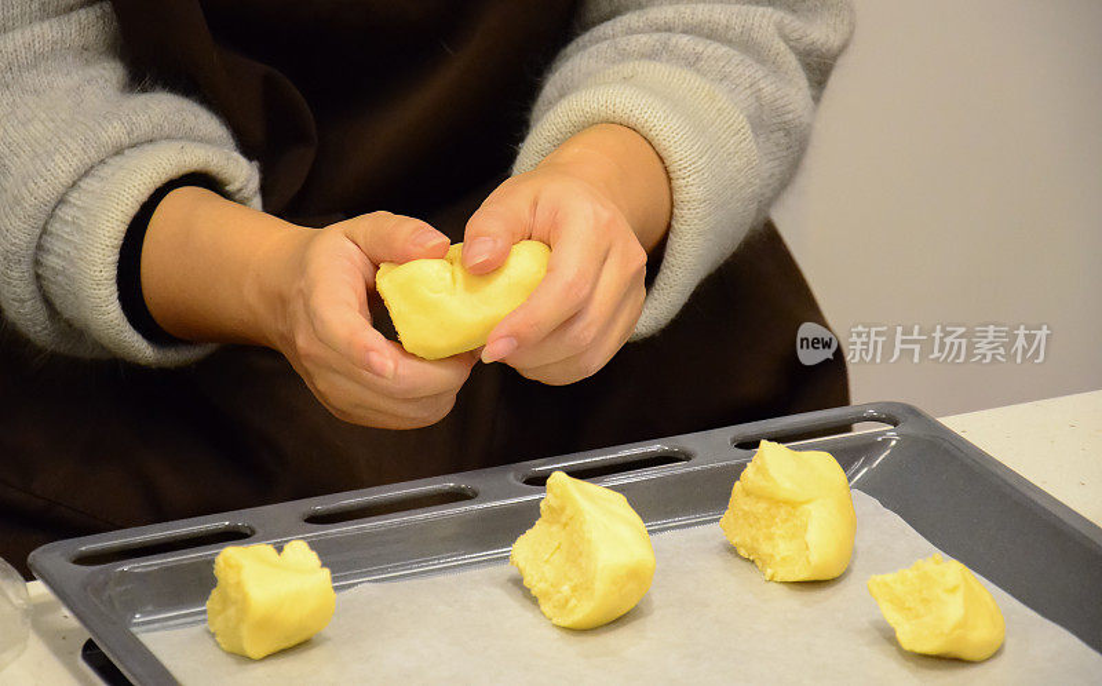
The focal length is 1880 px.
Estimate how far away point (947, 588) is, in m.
0.968
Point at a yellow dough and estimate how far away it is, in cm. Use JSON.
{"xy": [456, 298], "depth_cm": 98.0}
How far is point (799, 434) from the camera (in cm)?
116.1
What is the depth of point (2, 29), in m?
1.151
